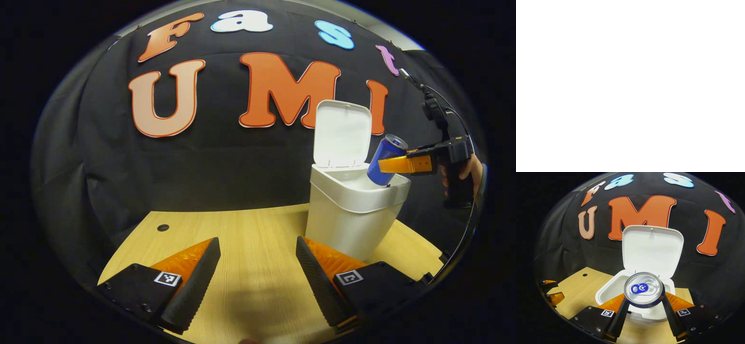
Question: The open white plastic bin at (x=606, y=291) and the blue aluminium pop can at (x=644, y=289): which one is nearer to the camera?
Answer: blue aluminium pop can

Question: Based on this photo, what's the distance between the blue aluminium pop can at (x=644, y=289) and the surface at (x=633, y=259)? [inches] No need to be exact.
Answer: 6

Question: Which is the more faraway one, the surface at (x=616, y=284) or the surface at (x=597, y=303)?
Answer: surface at (x=597, y=303)

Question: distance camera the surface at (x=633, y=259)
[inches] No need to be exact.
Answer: 10

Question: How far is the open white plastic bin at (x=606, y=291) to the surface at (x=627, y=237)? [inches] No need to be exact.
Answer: 7

